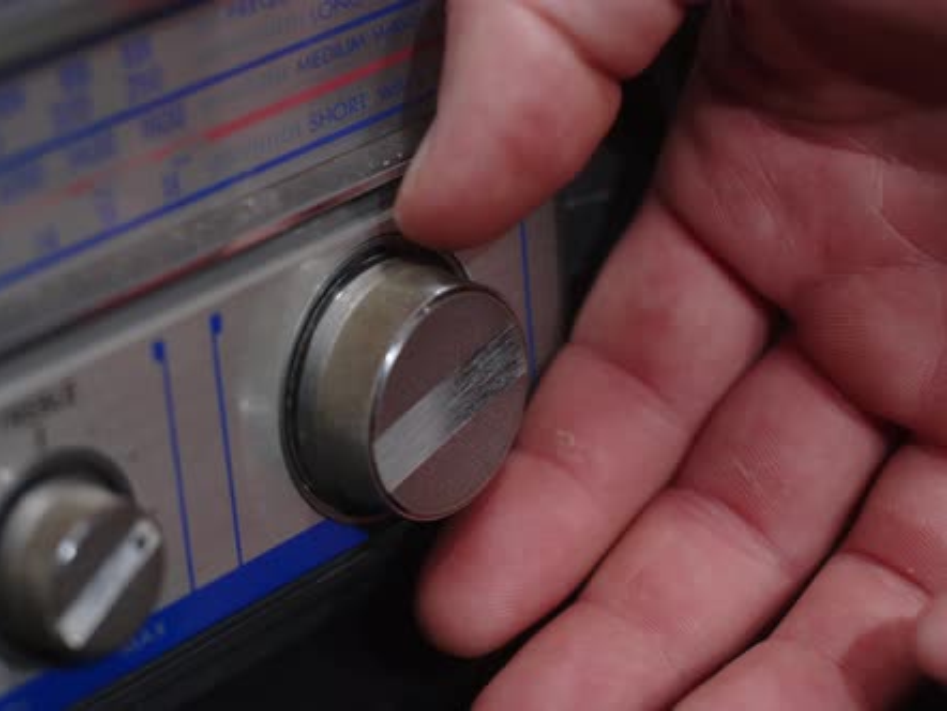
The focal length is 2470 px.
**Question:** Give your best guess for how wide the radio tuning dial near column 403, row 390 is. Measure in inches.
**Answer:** about 1.5 in

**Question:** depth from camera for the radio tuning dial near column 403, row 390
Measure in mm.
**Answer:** about 347 mm

